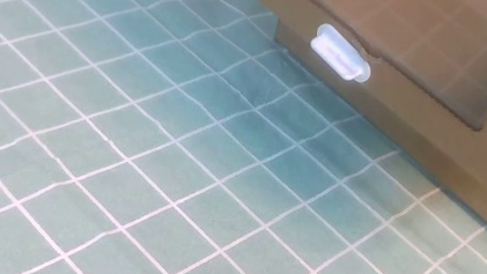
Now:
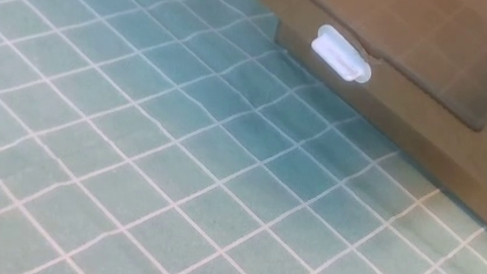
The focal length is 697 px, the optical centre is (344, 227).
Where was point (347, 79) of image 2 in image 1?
[346, 78]
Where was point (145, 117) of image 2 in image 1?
[144, 116]
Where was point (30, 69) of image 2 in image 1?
[29, 69]
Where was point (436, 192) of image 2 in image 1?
[436, 191]
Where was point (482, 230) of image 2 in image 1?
[483, 229]
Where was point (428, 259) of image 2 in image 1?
[428, 258]
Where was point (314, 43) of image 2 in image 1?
[313, 42]
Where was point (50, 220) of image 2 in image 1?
[49, 219]
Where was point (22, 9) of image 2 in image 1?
[21, 9]
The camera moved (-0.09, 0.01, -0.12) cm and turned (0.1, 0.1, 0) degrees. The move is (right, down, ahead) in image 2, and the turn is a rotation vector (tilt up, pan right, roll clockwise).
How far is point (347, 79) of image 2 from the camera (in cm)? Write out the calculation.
Same point in image 1: (346, 78)
Lens distortion: small
With the camera's turn undone = (346, 78) rotated by (-0.1, -0.1, 0) degrees = (345, 79)
Shift in x = 345 - 347 = -2 px, too small to triangulate
Depth: about 36.4 cm
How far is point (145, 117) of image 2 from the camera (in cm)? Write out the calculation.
Same point in image 1: (144, 116)
Lens distortion: small
With the camera's turn undone = (144, 116) rotated by (-0.1, -0.1, 0) degrees = (143, 117)
Shift in x = 143 - 145 = -2 px, too small to triangulate
Depth: about 51.1 cm
